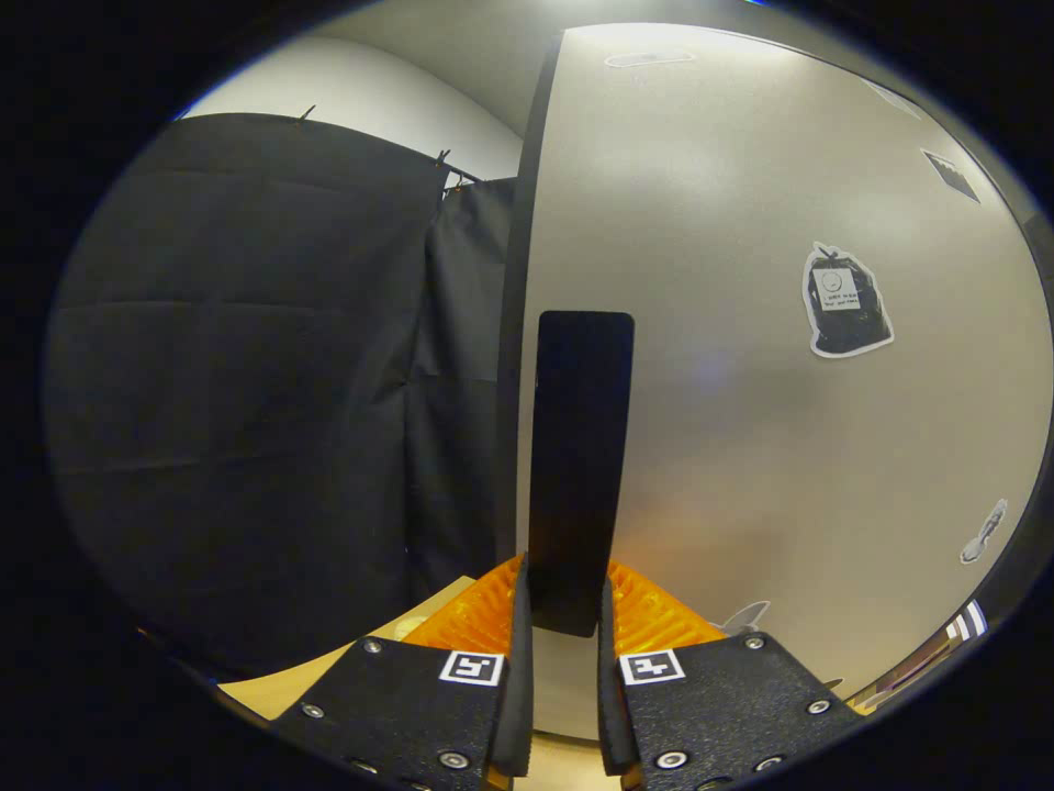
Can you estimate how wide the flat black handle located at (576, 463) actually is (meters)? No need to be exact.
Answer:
0.03 m
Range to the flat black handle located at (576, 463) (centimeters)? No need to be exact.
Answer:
12 cm
